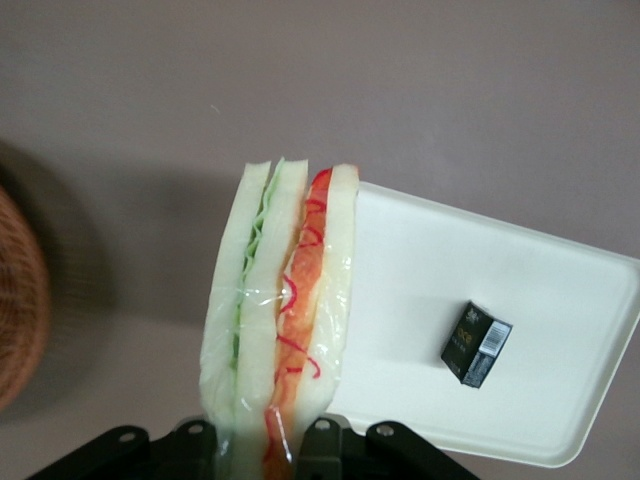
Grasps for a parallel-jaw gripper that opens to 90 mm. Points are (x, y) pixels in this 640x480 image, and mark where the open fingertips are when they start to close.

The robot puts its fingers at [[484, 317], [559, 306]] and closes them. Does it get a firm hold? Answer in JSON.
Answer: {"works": false, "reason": "finger_hits_object"}

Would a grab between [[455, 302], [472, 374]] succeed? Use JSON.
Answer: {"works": false, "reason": "slips"}

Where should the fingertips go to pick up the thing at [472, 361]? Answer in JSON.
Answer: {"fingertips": [[452, 378], [483, 301]]}

